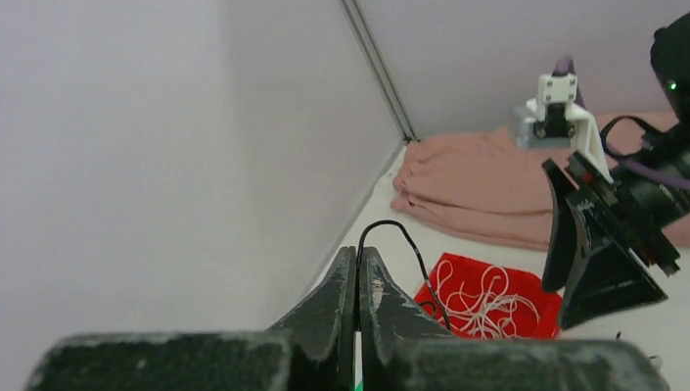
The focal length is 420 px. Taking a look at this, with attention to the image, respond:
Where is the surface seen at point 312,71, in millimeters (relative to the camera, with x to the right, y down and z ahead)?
(-63, -247, 851)

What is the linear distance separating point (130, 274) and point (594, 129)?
1.942 feet

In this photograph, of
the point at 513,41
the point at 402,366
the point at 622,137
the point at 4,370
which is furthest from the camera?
the point at 513,41

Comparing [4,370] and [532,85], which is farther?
[532,85]

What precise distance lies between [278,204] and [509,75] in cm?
52.9

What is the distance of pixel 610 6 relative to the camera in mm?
667

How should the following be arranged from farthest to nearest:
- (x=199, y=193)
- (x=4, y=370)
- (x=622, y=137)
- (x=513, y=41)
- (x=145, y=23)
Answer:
1. (x=513, y=41)
2. (x=622, y=137)
3. (x=199, y=193)
4. (x=145, y=23)
5. (x=4, y=370)

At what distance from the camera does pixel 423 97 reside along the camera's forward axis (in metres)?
0.998

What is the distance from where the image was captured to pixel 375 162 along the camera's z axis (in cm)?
101.2

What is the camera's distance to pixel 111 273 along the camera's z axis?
58.4cm

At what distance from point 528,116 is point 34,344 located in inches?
23.66

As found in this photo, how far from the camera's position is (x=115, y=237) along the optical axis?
587 millimetres

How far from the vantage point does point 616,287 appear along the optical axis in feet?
0.967

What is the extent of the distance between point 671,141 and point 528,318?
356 millimetres

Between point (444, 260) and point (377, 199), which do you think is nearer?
point (444, 260)

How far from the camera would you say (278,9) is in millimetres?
781

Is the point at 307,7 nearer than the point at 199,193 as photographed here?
No

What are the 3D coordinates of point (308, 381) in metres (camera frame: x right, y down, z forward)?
(-0.004, 0.019, 0.042)

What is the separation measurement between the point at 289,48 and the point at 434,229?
0.436 metres

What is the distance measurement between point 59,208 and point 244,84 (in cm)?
33.8

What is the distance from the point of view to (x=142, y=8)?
0.606 meters

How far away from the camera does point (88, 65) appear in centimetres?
55.8

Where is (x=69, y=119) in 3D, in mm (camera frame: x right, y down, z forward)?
(-345, -95, 544)
